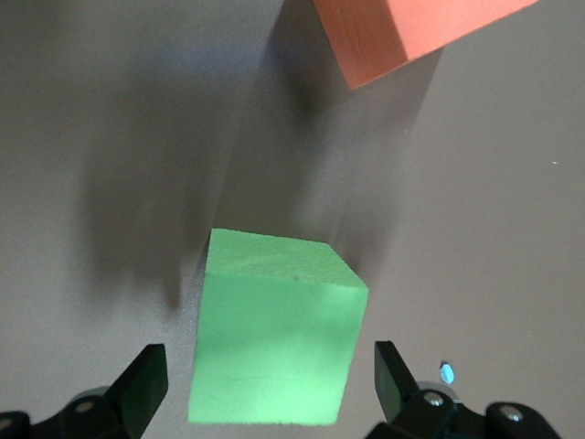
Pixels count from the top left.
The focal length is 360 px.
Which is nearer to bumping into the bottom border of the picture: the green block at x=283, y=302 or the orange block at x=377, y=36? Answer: The green block.
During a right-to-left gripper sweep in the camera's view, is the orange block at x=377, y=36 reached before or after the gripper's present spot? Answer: Before.
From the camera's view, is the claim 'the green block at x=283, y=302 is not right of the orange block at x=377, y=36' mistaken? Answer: No.
